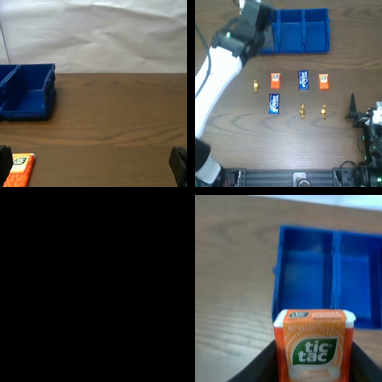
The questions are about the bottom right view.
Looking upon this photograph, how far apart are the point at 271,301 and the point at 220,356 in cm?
13.4

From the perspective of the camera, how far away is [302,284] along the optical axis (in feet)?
1.125

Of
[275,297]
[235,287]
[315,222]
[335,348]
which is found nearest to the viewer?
[335,348]

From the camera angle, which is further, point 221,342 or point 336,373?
point 221,342

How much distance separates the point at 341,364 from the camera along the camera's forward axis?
0.241ft

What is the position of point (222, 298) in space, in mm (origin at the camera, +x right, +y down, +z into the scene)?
(-125, 20, 344)

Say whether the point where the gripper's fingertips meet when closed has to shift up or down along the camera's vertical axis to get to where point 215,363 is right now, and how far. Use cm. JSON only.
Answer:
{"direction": "down", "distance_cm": 9.6}

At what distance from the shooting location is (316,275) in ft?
1.139

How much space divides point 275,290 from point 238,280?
0.121 m

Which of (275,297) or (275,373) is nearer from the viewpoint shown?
(275,373)

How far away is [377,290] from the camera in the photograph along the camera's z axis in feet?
0.990

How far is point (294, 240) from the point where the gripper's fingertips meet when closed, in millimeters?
256

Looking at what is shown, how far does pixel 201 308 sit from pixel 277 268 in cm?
17.7

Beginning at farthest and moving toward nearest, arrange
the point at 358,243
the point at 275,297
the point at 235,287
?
the point at 235,287, the point at 358,243, the point at 275,297

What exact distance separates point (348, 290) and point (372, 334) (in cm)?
10.0

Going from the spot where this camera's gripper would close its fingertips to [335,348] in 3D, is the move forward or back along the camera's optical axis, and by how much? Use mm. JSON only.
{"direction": "back", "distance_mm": 25}

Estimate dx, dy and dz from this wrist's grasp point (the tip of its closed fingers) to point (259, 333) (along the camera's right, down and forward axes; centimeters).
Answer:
(-6.6, 4.8, 23.0)

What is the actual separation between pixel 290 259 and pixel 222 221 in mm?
172

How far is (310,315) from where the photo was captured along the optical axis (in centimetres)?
7.1

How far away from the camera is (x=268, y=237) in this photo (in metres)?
0.374

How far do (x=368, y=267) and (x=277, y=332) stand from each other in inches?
13.09

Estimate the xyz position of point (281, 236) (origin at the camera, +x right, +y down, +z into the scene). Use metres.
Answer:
(-0.011, -0.086, 0.280)

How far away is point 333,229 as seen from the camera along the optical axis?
37.7 cm

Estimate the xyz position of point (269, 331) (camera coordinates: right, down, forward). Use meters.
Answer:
(-0.035, 0.082, 0.325)

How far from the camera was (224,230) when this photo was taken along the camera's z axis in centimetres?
38.0

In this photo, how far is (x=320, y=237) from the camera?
29.9 centimetres

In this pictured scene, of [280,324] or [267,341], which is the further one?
[267,341]
